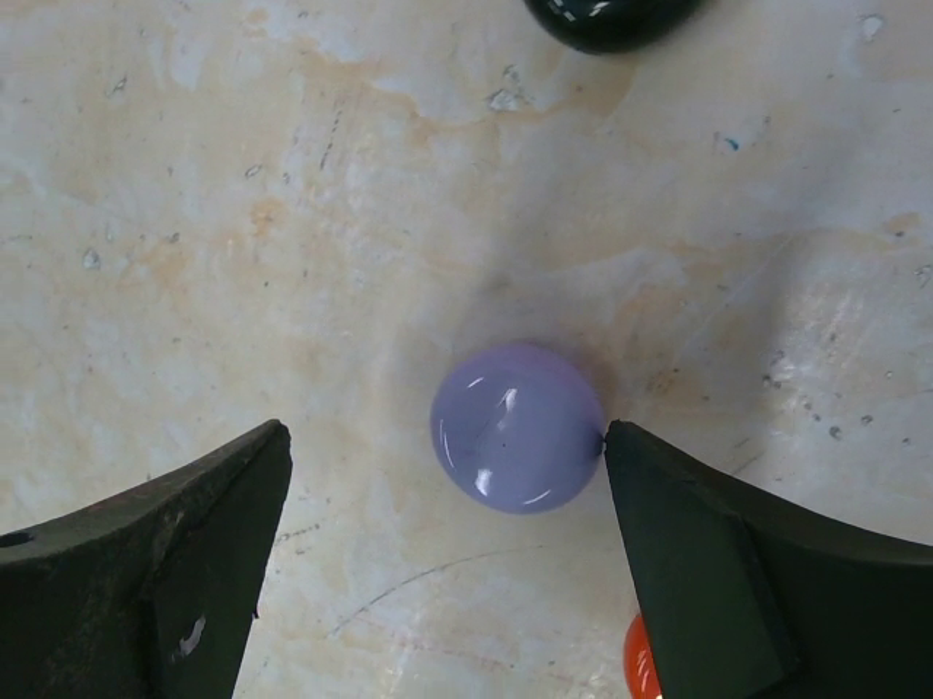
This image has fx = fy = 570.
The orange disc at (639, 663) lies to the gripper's right.
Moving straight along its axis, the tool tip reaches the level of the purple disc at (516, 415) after 0.007m.
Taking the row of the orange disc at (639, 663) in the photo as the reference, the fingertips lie above it.
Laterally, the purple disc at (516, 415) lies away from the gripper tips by 0.017m right.
